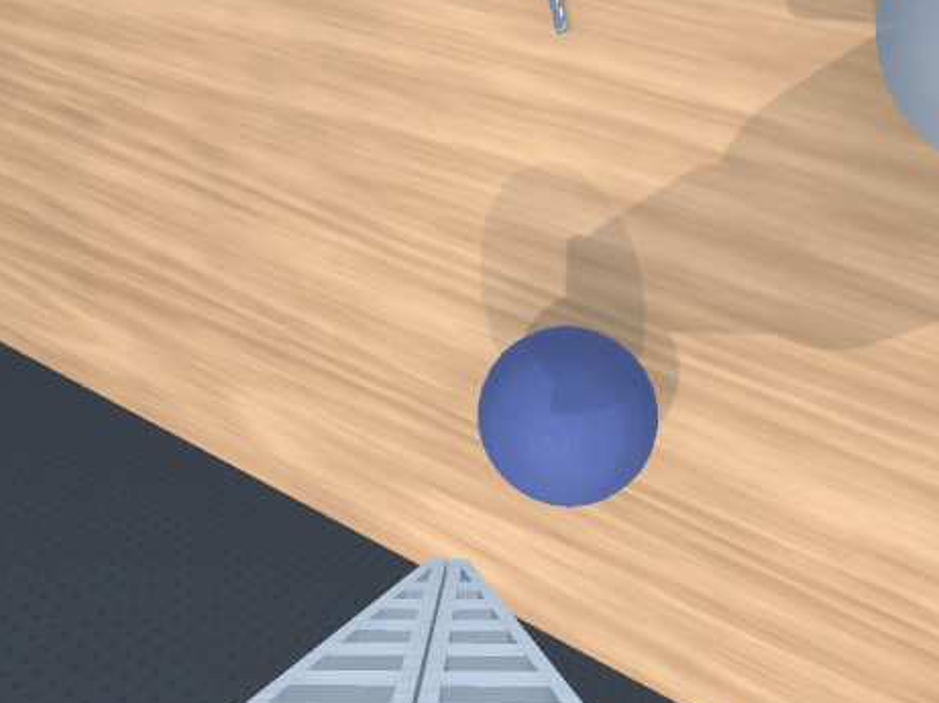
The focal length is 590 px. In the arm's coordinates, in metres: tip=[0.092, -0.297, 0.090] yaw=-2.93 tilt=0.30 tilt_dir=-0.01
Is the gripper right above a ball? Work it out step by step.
Ball: at (567, 416)
Where the gripper would land: (528, 466)
Error right in the image ≈ 0.012 m
Error up in the image ≈ 0.016 m
Image right, in the arm's axes = (cos(yaw), sin(yaw)) = (cos(-2.93), sin(-2.93)) = (-0.978, -0.210)
Image up, in the arm's axes = (-sin(yaw), cos(yaw)) = (0.210, -0.978)
Move = error right × image right + error up × image up = 0.012 × (-0.978, -0.210) + 0.016 × (0.210, -0.978) = (-0.008, -0.018) m
New position = tip + move = (0.092, -0.297) + (-0.008, -0.018) = (0.084, -0.315) m
Distance to move = √((-0.008)² + (-0.018)²) = 0.01970 m
Lined up (within 0.02 m)? 0.01970 < 0.02, so yes
